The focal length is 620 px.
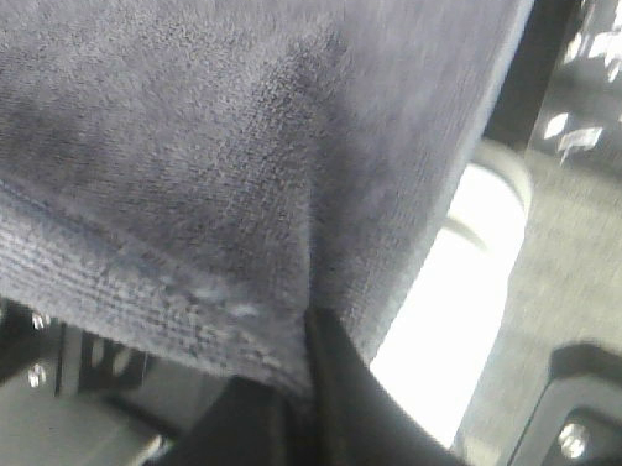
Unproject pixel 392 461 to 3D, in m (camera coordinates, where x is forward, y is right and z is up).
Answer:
(0.072, 0.009, -0.026)

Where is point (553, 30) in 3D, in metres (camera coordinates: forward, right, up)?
(0.226, 0.088, 0.074)

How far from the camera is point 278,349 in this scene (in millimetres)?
100

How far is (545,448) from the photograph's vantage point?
0.224m

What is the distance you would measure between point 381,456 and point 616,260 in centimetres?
99.6

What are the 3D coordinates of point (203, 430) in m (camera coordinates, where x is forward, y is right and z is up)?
(0.078, -0.013, -0.024)

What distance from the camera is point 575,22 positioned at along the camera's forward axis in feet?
0.729

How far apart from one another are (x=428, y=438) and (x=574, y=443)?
173mm

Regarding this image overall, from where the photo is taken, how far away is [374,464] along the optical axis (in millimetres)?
71

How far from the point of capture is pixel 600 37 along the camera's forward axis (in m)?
0.221

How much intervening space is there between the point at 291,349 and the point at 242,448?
2.8 centimetres

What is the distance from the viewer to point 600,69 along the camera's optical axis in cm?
22.4

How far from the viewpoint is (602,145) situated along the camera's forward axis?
0.764 feet

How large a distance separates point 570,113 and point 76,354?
26.5cm

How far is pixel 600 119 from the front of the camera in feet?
0.755

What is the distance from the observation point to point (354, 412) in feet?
0.273

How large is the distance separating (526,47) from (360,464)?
7.91 inches

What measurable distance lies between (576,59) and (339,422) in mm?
194
